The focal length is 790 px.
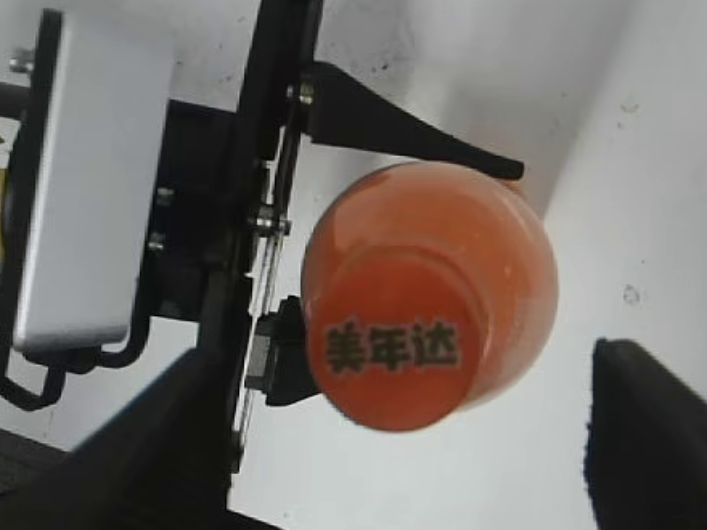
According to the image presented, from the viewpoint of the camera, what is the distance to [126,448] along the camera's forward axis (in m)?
0.090

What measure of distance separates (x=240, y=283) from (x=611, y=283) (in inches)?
7.26

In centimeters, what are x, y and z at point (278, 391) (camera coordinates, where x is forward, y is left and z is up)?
(25.3, 2.3, -4.0)

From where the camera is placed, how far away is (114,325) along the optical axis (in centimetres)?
17.7

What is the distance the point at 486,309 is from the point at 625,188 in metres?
0.237

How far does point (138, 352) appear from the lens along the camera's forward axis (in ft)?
0.839

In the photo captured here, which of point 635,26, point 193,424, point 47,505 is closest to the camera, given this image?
point 47,505

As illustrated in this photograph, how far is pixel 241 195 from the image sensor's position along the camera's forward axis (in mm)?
224

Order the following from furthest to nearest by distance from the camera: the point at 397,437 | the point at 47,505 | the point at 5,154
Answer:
the point at 397,437 > the point at 5,154 > the point at 47,505

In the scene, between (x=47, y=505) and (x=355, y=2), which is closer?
(x=47, y=505)

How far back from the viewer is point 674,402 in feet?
0.313

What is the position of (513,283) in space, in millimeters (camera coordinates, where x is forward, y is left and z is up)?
(151, -31, -4)

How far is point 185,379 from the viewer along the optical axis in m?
0.106

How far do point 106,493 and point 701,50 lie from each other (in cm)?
32.7

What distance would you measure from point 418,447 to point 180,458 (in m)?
0.292

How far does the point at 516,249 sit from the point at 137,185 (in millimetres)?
81

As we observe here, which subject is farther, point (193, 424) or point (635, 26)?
point (635, 26)

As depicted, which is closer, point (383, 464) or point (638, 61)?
point (638, 61)

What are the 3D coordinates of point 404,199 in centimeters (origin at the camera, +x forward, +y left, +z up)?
(17.0, -1.1, 1.4)

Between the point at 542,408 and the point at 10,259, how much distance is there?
25.9cm

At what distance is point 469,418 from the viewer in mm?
373

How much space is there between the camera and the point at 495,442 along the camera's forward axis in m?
0.371

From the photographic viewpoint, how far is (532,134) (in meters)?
0.352
